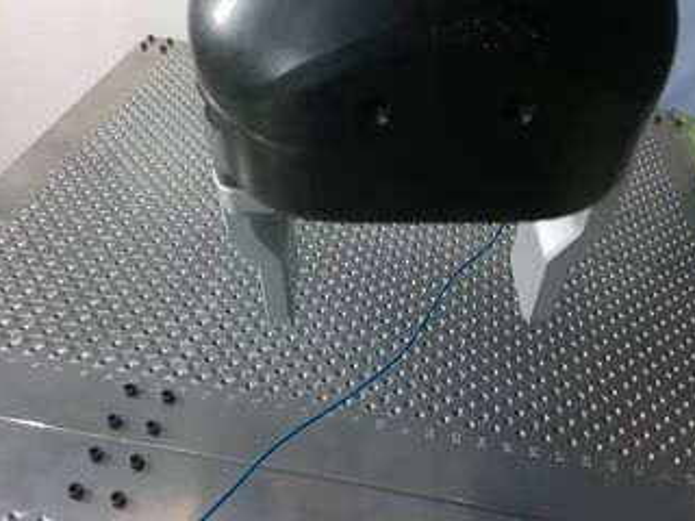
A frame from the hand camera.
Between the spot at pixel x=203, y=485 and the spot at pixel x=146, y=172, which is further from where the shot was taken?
the spot at pixel x=146, y=172
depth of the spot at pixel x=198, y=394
approx. 522 mm
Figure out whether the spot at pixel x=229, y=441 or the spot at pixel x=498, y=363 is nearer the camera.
the spot at pixel x=229, y=441
